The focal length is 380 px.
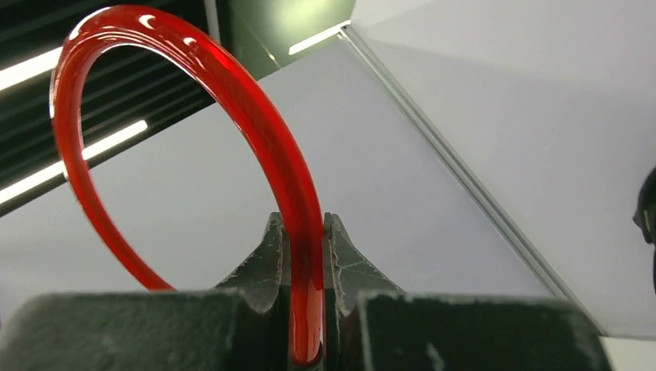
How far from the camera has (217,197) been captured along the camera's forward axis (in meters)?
0.84

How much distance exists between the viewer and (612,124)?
0.60 m

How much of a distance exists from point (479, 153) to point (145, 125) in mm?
2355

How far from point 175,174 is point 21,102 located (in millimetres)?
1883

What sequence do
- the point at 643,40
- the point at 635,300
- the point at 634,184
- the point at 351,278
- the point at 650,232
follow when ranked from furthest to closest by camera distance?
the point at 635,300, the point at 634,184, the point at 650,232, the point at 643,40, the point at 351,278

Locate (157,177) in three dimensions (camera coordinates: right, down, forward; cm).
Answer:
(-37.7, -1.7, 83.2)

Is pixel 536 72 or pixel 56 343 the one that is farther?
pixel 536 72

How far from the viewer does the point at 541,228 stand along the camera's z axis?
844mm

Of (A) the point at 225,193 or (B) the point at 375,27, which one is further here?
(B) the point at 375,27

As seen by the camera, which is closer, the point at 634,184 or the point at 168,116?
the point at 634,184

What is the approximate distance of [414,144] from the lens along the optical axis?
957mm

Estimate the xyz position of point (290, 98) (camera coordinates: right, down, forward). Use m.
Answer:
(-0.092, -0.216, 0.942)

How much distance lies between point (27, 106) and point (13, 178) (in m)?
0.66

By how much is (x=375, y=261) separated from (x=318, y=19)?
1.01m

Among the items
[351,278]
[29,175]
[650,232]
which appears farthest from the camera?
[29,175]

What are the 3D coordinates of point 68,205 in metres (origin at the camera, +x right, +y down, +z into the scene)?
(-0.552, 0.042, 0.792)

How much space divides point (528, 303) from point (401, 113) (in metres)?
0.98

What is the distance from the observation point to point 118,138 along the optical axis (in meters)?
2.49

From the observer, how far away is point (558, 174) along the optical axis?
73.4 cm

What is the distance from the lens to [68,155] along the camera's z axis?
6.89 inches

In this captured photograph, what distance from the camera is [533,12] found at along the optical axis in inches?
24.04

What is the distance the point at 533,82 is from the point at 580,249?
35.9 centimetres

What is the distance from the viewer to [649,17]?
0.50 meters
